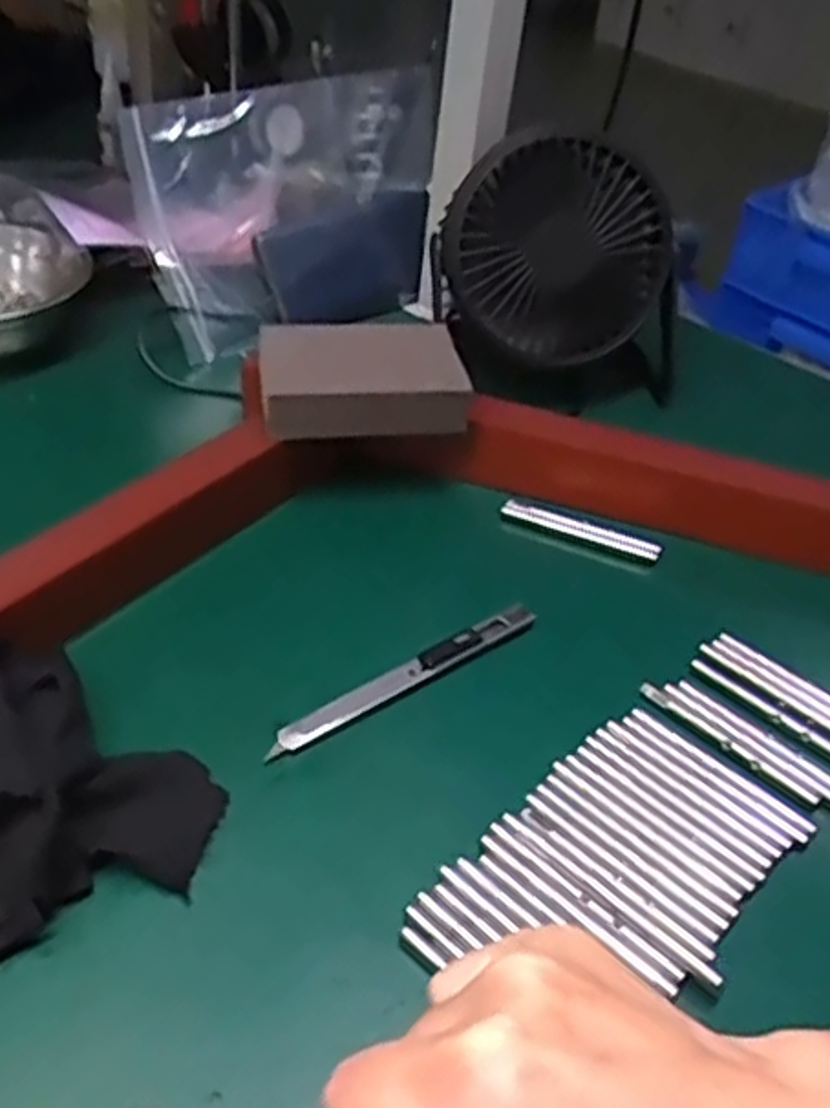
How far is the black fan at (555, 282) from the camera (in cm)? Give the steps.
Edges: (555, 129), (555, 372)
Actual span parallel to the image plane ≈ 13.9 cm
Apparent span = 372 − 129 = 243 px
Focal length ≈ 1010 px
Depth = focal length × actual span ÷ apparent span = 1010 × 13.9 ÷ 243 = 57.8 cm
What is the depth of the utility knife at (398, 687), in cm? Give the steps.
Edges: (268, 753), (531, 611)
Actual span parallel to the image plane ≈ 12.2 cm
Apparent span = √((531 − 268)² + (753 − 611)²) = 299 px
Depth = focal length × actual span ÷ apparent span = 1010 × 12.2 ÷ 299 = 41.2 cm
